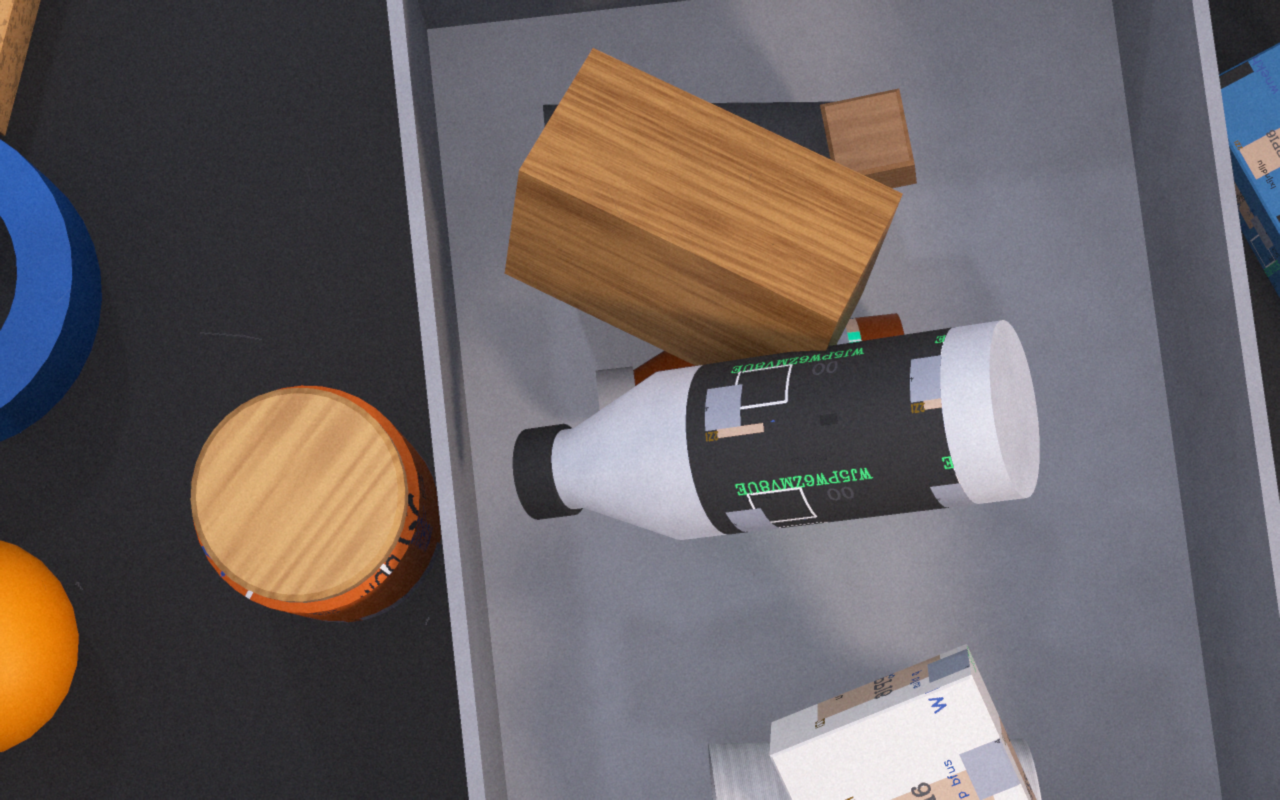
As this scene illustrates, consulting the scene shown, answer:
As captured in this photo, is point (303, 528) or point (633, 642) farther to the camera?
point (633, 642)

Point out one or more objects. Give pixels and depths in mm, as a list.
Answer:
- block [691,222]: 775 mm
- jar [316,505]: 788 mm

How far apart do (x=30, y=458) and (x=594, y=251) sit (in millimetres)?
246

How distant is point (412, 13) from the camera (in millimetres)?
855

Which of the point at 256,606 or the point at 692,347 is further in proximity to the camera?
the point at 256,606

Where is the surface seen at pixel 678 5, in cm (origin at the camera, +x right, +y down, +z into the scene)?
(1.4, -14.4, 93.1)

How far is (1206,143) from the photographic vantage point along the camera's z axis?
813mm

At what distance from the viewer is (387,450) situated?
0.790 metres

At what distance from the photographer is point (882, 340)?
77.6cm

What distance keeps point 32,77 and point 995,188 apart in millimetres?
354

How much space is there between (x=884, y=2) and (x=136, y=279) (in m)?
0.290

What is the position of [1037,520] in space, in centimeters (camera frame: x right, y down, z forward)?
(14.2, 4.3, 90.8)

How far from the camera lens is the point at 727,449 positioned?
77.6 cm

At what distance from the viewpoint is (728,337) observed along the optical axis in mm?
802

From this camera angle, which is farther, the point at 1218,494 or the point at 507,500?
the point at 507,500

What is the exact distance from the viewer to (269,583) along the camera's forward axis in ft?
2.576

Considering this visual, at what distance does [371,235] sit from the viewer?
36.38 inches

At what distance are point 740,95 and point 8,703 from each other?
0.335 meters
